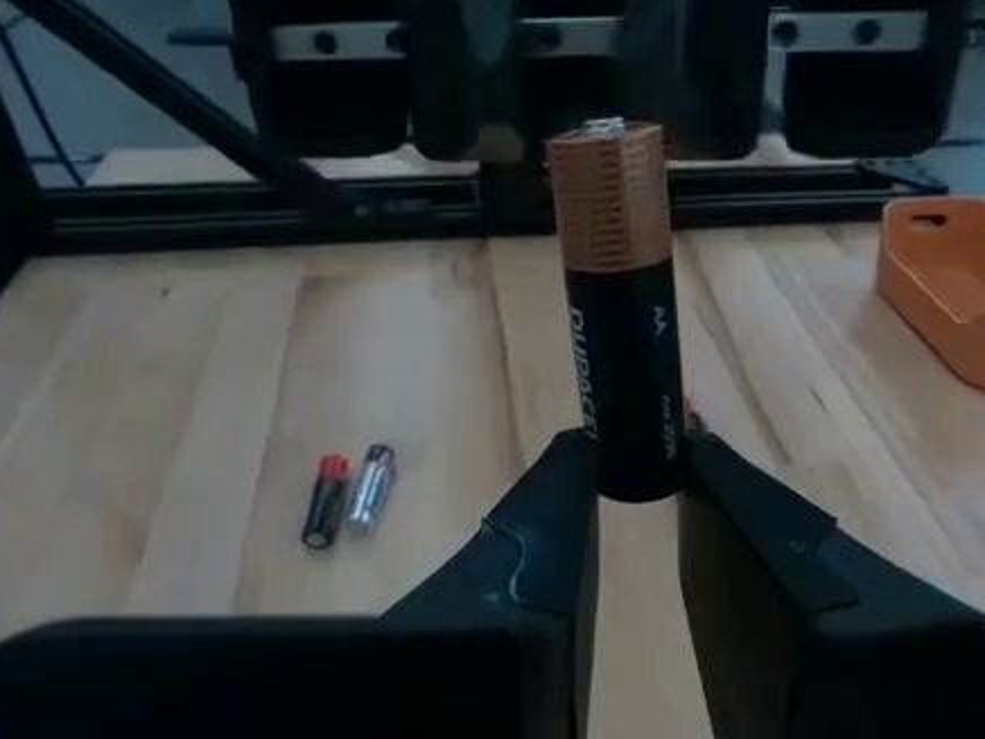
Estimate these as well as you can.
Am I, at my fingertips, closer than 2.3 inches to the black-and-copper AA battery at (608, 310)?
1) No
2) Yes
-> 2
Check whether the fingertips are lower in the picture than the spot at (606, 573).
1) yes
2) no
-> 2
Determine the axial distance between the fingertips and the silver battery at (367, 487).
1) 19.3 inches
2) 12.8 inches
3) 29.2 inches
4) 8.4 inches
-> 4
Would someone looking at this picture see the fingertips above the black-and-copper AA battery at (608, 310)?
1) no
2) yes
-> 1
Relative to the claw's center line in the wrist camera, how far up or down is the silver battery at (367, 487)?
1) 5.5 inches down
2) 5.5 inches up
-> 1
